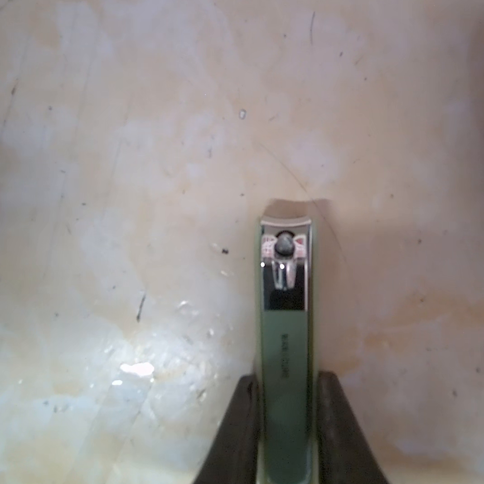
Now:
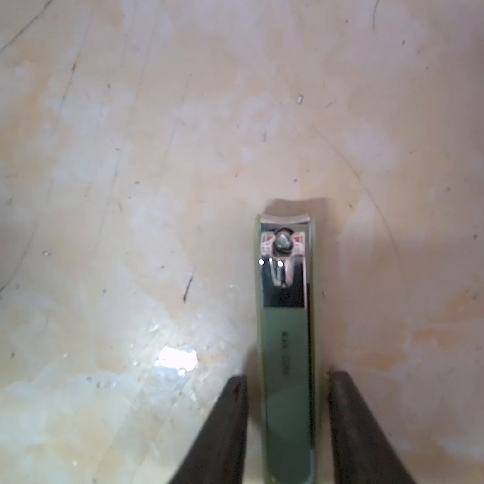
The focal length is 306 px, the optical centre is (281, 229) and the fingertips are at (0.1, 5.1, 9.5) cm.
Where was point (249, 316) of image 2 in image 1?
[204, 332]
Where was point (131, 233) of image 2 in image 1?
[80, 255]
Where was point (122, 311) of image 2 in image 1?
[76, 334]
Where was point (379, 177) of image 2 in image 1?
[324, 188]
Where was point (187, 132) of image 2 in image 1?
[132, 151]
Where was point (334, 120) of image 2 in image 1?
[277, 133]
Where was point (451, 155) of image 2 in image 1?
[392, 163]
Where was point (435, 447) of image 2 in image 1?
[392, 449]
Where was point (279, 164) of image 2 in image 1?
[226, 179]
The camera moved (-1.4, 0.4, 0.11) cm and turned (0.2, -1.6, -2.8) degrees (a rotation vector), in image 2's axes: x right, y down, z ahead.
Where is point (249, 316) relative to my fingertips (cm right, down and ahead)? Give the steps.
In image 1: (204, 332)
Lens distortion: small
Corrected for the turn = (204, 332) rotated by (-0.2, 1.6, 2.8) degrees = (208, 329)
Disparity in x = 208 − 249 = -41 px
Pixels from centre = 208 − 281 = -73 px
Depth = (focal length × move right − pixels from centre × move ahead) ÷ disparity = (306 × (-1.4) − (-73) × 0.11) ÷ (-41) = (-428.4 − (-8.03)) ÷ (-41) = -420.37 ÷ (-41) = 10.3 cm
Right of the camera ≈ -1.1 cm
Down from the camera ≈ 2.7 cm
From the fingertips = (right, down, depth) − fingertips = (-1.1, 2.7, 10.3) − (0.1, 5.1, 9.5) = (-1.2, -2.4, 0.8) cm
Between the fingers? no
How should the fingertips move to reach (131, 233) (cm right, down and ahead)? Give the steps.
In image 1: (80, 255)
Lens distortion: small
Corrected for the turn = (80, 255) rotated by (-0.2, 1.6, 2.8) degrees = (91, 246)
Disparity in x = 91 − 131 = -40 px
Pixels from centre = 91 − 281 = -190 px
Depth = (focal length × move right − pixels from centre × move ahead) ÷ disparity = (306 × (-1.4) − (-190) × 0.11) ÷ (-40) = (-428.4 − (-20.9)) ÷ (-40) = -407.5 ÷ (-40) = 10.2 cm
Right of the camera = (x − centre x) × depth ÷ focal length = (131 − 281) × 10.2 ÷ 306 = -5.0 cm
Down from the camera = (y − centre y) × depth ÷ focal length = (233 − 229) × 10.2 ÷ 306 = 0.1 cm
From the fingertips = (right, down, depth) − fingertips = (-5.0, 0.1, 10.2) − (0.1, 5.1, 9.5) = (-5.1, -5.0, 0.7) cm
Between the fingers? no
